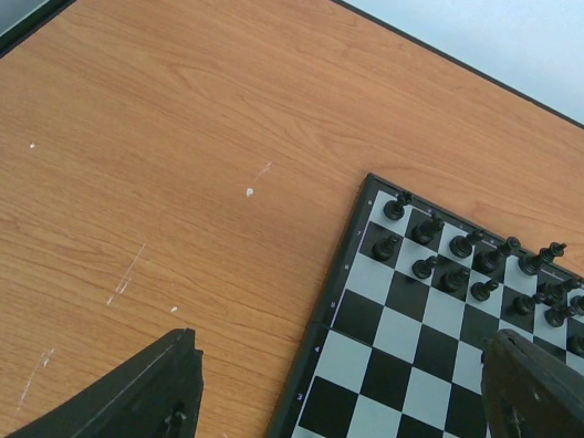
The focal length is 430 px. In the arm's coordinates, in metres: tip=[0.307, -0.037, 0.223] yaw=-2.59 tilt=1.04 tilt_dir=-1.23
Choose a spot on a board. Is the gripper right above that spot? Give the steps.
Board: pixel (383, 387)
Going straight down, the gripper lands at: (231, 433)
Offset right in the image ≈ 0.094 m
Offset up in the image ≈ 0.029 m
Image right, in the arm's axes = (cos(yaw), sin(yaw)) = (cos(-2.59), sin(-2.59)) = (-0.852, -0.524)
Image up, in the arm's axes = (-sin(yaw), cos(yaw)) = (0.524, -0.852)
Move = offset right × image right + offset up × image up = 0.094 × (-0.852, -0.524) + 0.029 × (0.524, -0.852) = (-0.065, -0.074) m
New position = tip + move = (0.307, -0.037) + (-0.065, -0.074) = (0.242, -0.111) m
Distance to move = √((-0.065)² + (-0.074)²) = 0.098 m
Lined up (within 0.02 m)? 0.098 ≥ 0.02, so no
